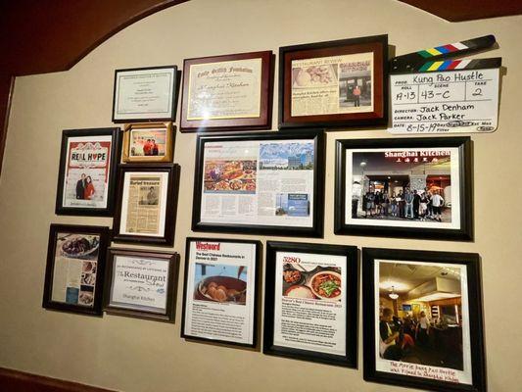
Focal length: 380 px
Camera distance of the movie clapperboard seen at column 446, row 89?
104.9 centimetres
Camera distance of the black picture frame seen at column 400, row 229?
103.3 centimetres
Camera distance of the framed newspaper clipping seen at column 261, row 183?
116.6 centimetres
